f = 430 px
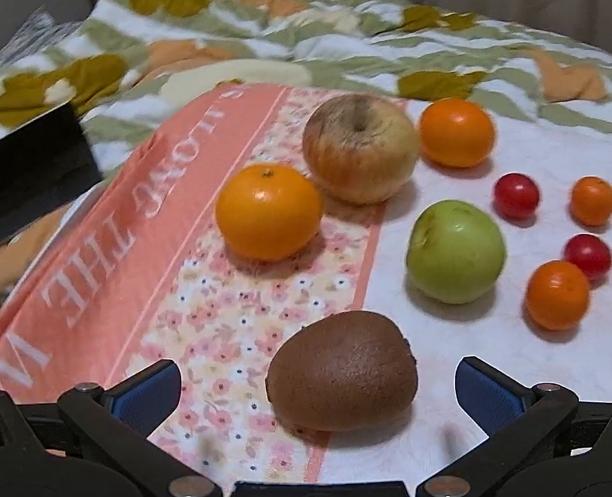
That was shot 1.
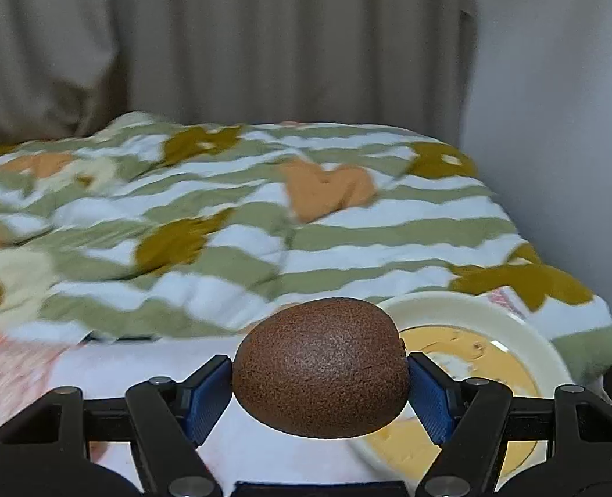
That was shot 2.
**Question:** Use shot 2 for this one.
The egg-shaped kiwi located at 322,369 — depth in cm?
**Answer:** 12.4 cm

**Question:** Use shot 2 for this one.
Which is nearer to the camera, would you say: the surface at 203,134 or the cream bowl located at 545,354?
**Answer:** the cream bowl located at 545,354

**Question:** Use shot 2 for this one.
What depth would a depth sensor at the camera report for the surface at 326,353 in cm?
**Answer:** 12.7 cm

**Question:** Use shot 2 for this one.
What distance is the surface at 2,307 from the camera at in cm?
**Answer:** 63.6 cm

